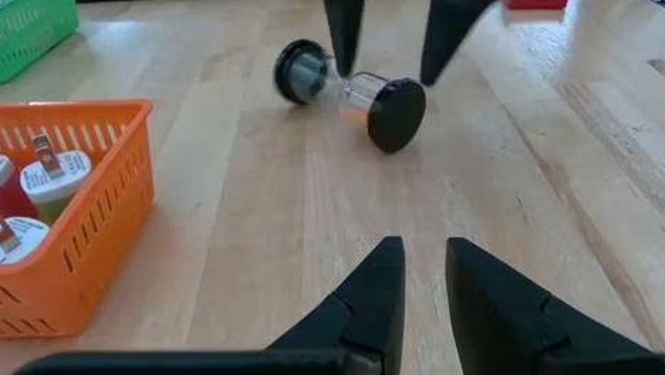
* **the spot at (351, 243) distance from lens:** 0.23 meters
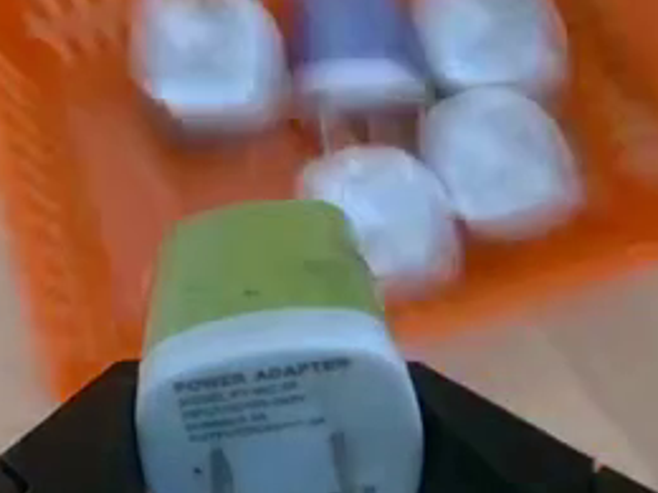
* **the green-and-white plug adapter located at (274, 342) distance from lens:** 0.08 meters
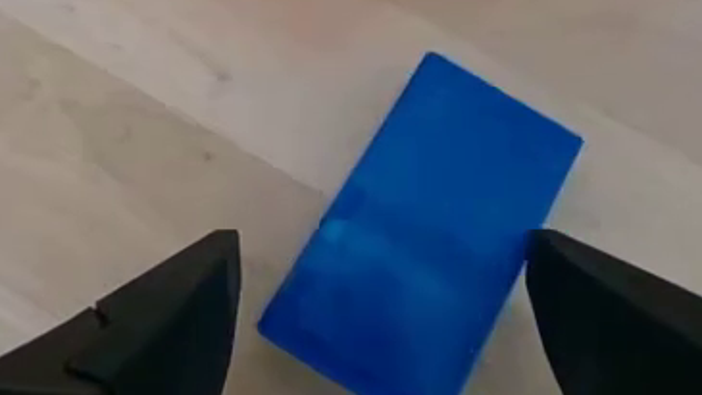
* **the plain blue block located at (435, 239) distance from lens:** 0.11 meters
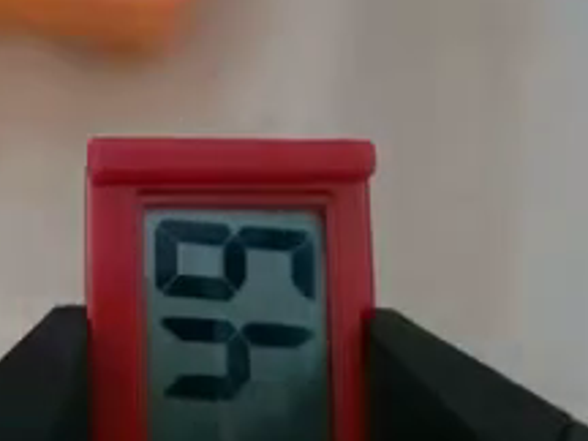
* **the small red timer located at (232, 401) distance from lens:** 0.10 meters
